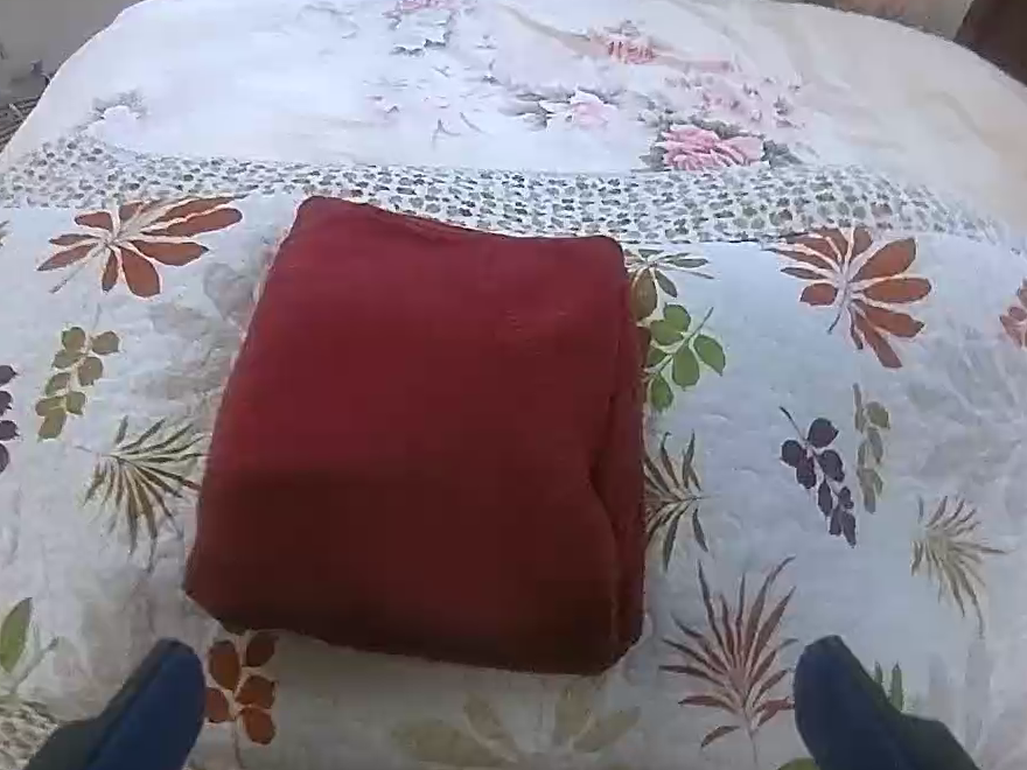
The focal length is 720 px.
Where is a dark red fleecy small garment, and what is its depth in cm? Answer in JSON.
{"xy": [427, 455], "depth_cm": 36.3}
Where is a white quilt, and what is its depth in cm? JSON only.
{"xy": [914, 445], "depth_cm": 49.2}
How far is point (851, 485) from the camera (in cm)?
45.2
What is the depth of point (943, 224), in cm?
55.6
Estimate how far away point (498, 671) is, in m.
0.359
